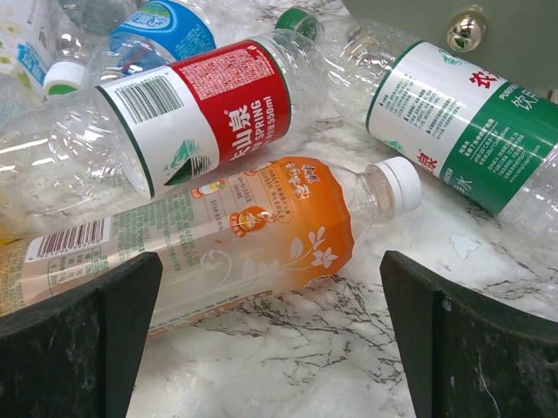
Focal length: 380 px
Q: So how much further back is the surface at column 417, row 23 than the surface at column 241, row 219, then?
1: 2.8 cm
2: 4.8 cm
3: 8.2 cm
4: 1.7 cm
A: 3: 8.2 cm
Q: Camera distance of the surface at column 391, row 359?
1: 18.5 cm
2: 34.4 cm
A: 1: 18.5 cm
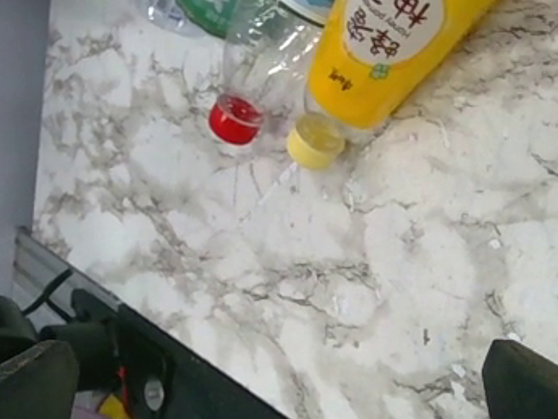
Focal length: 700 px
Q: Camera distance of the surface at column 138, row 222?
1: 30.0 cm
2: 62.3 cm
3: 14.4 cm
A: 2: 62.3 cm
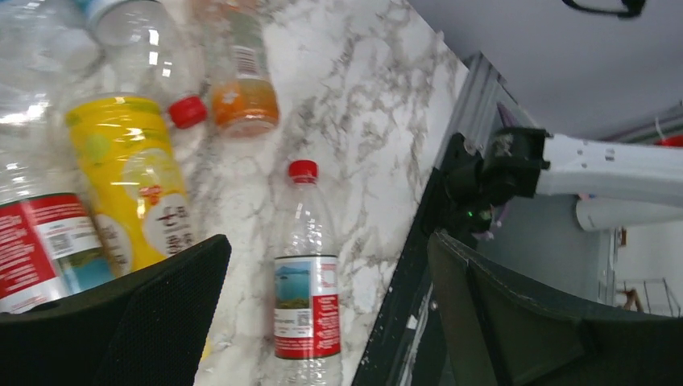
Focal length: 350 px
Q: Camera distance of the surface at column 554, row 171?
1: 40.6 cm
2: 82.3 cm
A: 1: 40.6 cm
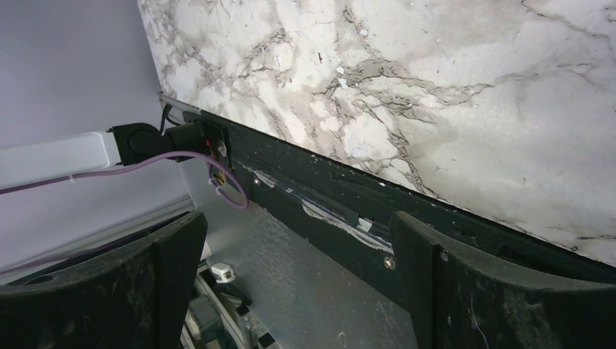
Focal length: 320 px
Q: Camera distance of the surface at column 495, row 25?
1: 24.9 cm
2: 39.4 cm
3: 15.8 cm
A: 3: 15.8 cm
